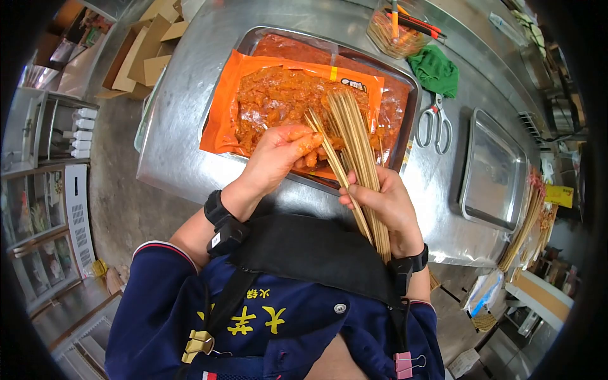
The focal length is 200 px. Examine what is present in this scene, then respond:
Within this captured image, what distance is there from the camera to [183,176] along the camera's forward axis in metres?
0.373

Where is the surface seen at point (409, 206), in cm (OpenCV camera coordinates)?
(14.7, 2.4, 22.5)

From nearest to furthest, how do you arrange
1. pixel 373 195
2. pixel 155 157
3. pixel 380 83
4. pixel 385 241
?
pixel 373 195
pixel 385 241
pixel 380 83
pixel 155 157

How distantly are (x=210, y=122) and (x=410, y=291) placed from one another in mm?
450

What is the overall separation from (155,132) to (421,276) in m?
0.634

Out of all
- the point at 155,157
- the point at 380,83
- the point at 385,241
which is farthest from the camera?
the point at 155,157

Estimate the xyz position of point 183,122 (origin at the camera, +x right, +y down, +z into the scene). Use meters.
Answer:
(-0.253, -0.147, 0.364)

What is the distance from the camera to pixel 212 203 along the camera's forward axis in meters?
0.247

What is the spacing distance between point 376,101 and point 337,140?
0.459 ft

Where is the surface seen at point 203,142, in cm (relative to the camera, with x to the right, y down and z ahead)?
(-16.2, -7.8, 30.3)

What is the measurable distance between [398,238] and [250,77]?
36.5 centimetres

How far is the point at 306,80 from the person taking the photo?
31.0 cm

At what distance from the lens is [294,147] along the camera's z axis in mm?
236

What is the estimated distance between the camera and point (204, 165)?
37.3 cm

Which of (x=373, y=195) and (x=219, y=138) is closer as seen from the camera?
(x=373, y=195)

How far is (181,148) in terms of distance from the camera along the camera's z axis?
36.9cm

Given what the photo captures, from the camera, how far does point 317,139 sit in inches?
9.33

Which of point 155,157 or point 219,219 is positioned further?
point 155,157

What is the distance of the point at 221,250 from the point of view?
227mm

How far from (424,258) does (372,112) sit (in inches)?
10.52

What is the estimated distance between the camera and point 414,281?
0.825ft

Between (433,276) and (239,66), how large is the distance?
95.3cm
